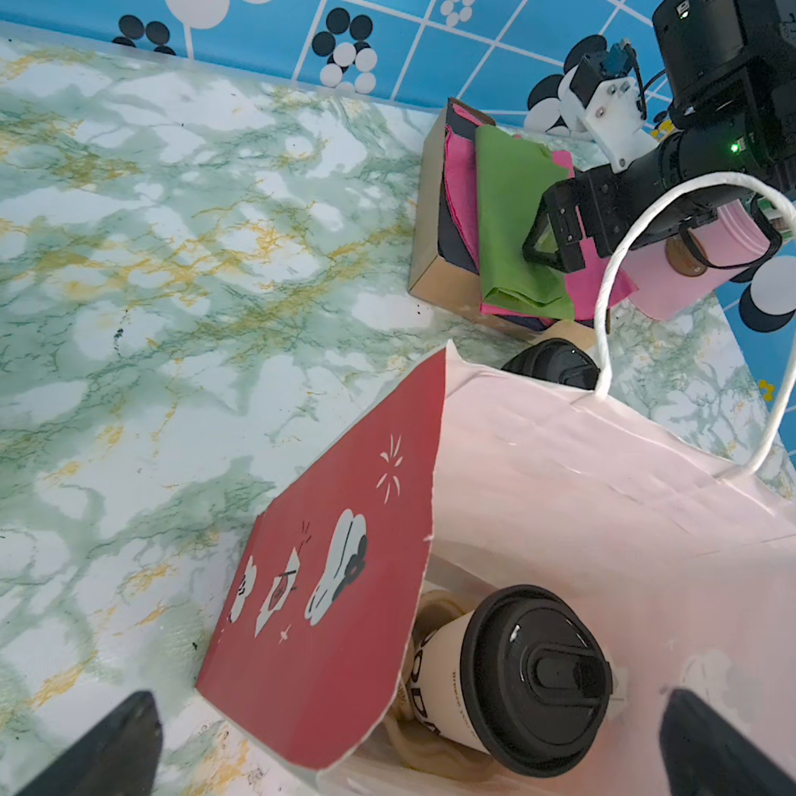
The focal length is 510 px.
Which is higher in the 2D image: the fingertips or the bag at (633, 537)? the bag at (633, 537)
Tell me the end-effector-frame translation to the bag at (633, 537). right: 0.121 m / down: 0.082 m / forward: 0.152 m
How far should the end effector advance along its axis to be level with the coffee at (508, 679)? approximately 0.114 m
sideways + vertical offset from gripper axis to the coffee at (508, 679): right: 0.053 m / down: 0.136 m
